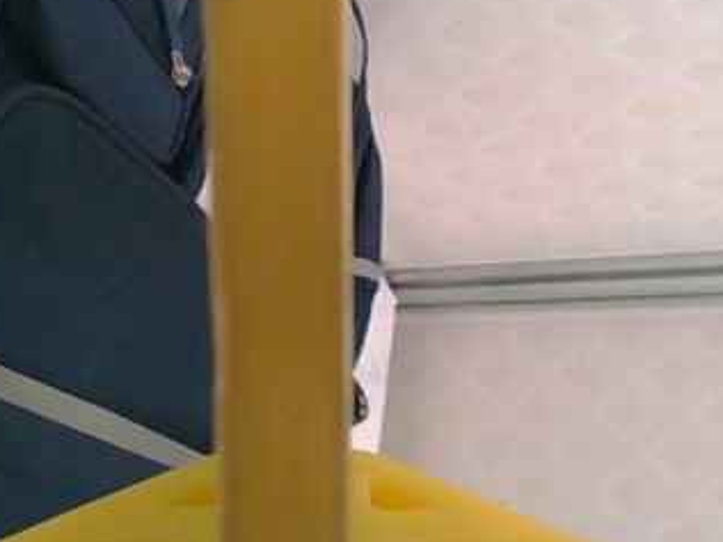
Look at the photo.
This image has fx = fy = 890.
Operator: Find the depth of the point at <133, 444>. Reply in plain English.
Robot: Along the camera's viewing axis, the point at <133, 444> is 12.6 inches out.
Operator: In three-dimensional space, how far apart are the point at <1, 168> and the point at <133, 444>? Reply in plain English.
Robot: The Euclidean distance from the point at <1, 168> to the point at <133, 444> measures 4.5 inches.
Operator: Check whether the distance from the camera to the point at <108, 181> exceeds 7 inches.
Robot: Yes.
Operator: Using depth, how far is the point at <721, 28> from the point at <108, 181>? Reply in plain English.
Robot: The real-world distance between the point at <721, 28> and the point at <108, 181> is approximately 14.8 inches.
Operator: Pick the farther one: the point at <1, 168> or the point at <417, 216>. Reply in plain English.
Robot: Between the point at <417, 216> and the point at <1, 168>, the one that lies farther from the camera is the point at <417, 216>.
